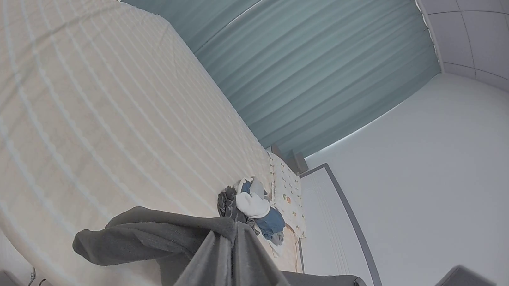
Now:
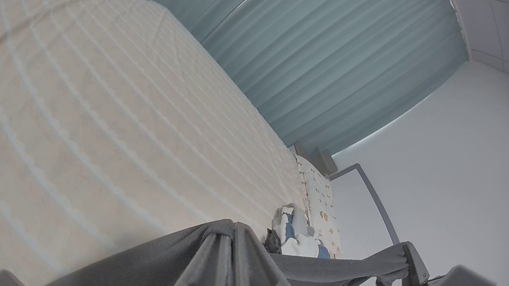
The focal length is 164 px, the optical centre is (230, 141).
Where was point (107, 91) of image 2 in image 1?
[129, 73]
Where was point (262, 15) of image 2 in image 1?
[248, 32]
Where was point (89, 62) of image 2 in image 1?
[118, 54]
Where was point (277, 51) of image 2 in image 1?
[258, 63]
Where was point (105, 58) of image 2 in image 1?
[127, 53]
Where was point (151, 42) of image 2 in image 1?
[156, 47]
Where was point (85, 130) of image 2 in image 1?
[116, 89]
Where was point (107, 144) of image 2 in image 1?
[128, 100]
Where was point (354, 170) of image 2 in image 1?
[323, 169]
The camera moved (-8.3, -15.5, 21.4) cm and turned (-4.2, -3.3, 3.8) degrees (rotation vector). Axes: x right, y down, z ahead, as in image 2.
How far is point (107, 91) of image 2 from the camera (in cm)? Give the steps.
Match in image 1: (129, 73)
Lens distortion: too large to triangulate
Depth ≈ 31.6 cm
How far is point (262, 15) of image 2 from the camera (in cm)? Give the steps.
Match in image 1: (248, 32)
Lens distortion: too large to triangulate
Depth ≈ 110.1 cm
